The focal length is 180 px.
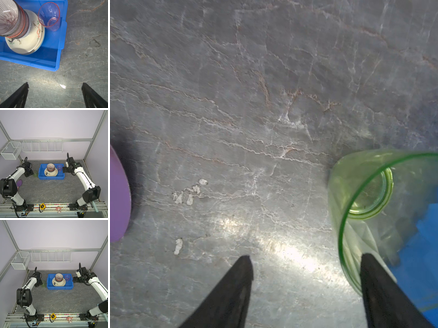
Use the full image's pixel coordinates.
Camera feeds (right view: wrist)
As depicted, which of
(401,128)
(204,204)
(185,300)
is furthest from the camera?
(185,300)

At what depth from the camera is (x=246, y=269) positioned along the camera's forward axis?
0.079 meters

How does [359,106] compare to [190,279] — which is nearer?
[359,106]

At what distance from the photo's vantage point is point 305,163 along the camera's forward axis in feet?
0.577

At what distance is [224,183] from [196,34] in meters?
0.122

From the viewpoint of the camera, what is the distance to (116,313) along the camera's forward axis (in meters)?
0.225

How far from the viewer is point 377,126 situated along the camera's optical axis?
16.2 cm

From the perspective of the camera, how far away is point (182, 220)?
0.199 meters

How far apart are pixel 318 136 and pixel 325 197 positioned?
0.188ft

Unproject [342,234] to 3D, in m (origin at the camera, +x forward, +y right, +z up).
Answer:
(0.087, 0.034, -0.032)

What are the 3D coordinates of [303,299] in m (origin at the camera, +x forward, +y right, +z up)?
(0.202, 0.033, -0.139)

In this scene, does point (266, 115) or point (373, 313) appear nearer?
point (373, 313)

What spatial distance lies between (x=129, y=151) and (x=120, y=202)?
4.4 cm

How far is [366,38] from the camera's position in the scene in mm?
151

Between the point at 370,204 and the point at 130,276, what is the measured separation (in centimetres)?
25.3

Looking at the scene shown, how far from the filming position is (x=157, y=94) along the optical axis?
0.179 m

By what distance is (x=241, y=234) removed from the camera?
195mm

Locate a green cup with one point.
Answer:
[414, 227]
